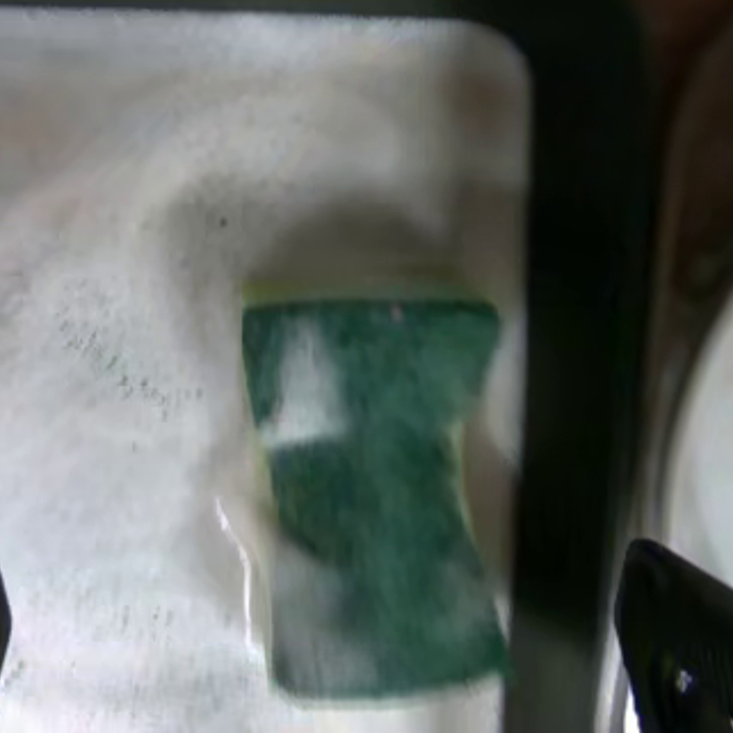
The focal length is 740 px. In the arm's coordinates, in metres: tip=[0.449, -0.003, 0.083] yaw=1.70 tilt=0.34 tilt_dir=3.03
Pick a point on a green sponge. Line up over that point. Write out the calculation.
Green sponge: at (364, 366)
Spot straight below the gripper: (286, 451)
Gap right in the picture ≈ 0.015 m
Gap up in the picture ≈ 0.019 m
Picture right, in the arm's axes = (cos(yaw), sin(yaw)) = (cos(1.70), sin(1.70)) = (-0.129, 0.992)
Picture up, in the arm's axes = (-sin(yaw), cos(yaw)) = (-0.992, -0.129)
Move = gap right × picture right + gap up × picture up = 0.015 × (-0.129, 0.992) + 0.019 × (-0.992, -0.129) = (-0.021, 0.012) m
Goal = tip + move = (0.449, -0.003) + (-0.021, 0.012) = (0.428, 0.009) m
Distance to move = √((-0.021)² + 0.012²) = 0.024 m
Lined up before the move (within 0.02 m)? 0.024 ≥ 0.02, so no
